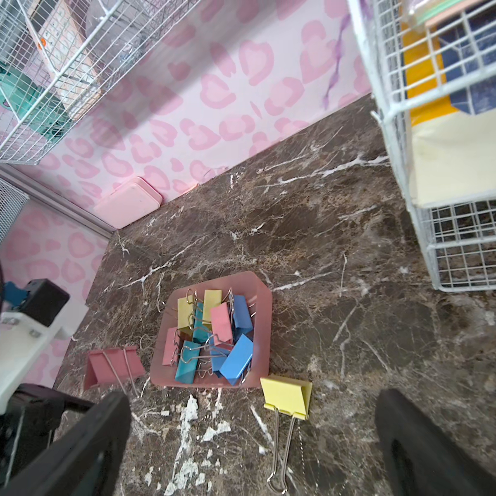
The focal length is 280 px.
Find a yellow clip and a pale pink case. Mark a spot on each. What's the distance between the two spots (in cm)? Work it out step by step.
Yellow clip: pixel (286, 393), depth ≈ 28.6 cm
Pale pink case: pixel (134, 199), depth ≈ 70.3 cm
Difference in the image plane ≈ 41.6 cm
Depth difference = 70.3 − 28.6 = 41.7 cm
Total distance = √(difference in the image plane² + depth difference²) = √(41.6² + 41.7²) = 58.9 cm
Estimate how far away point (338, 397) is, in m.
0.272
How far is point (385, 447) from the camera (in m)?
0.089
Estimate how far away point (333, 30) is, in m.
0.405
